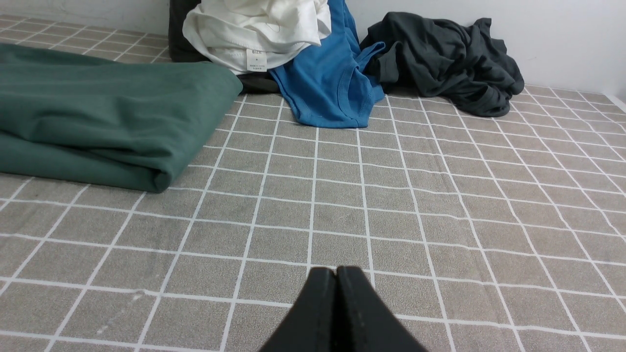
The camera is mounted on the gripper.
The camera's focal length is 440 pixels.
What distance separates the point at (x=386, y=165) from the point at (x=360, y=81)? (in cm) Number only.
15.3
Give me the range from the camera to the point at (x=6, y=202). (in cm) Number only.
36.2
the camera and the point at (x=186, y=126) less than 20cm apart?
no
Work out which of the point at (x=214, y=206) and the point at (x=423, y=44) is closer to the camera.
point at (x=214, y=206)
